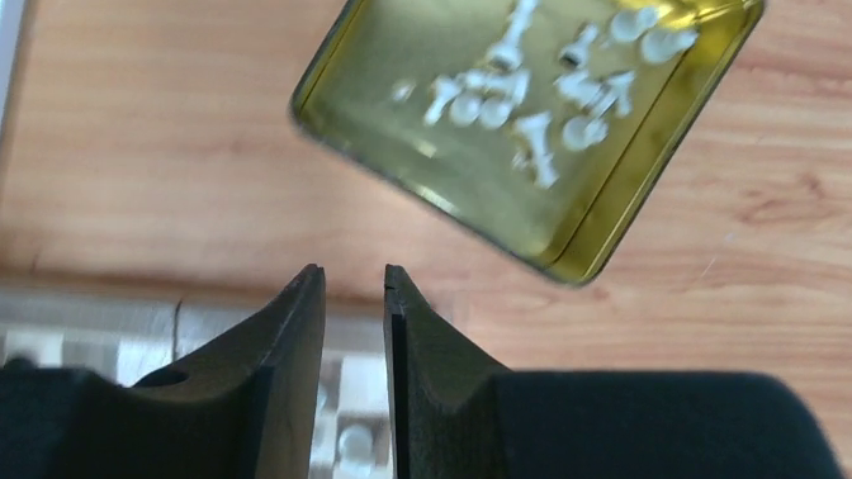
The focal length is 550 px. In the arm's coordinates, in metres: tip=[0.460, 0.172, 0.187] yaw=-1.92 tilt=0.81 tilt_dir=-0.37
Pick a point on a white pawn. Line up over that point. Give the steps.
White pawn: pixel (666, 44)
Where the gripper would land: (357, 226)
Gap right in the image ≈ 0.167 m
Gap up in the image ≈ 0.101 m
Image right, in the arm's axes = (cos(yaw), sin(yaw)) = (cos(-1.92), sin(-1.92)) = (-0.342, -0.940)
Image up, in the arm's axes = (-sin(yaw), cos(yaw)) = (0.940, -0.342)
Move = gap right × image right + gap up × image up = 0.167 × (-0.342, -0.940) + 0.101 × (0.940, -0.342) = (0.038, -0.192) m
New position = tip + move = (0.460, 0.172) + (0.038, -0.192) = (0.498, -0.020) m
Length of the move = √(0.038² + (-0.192)²) = 0.196 m
Lined up to begin with (within 0.02 m)? 0.196 ≥ 0.02, so no
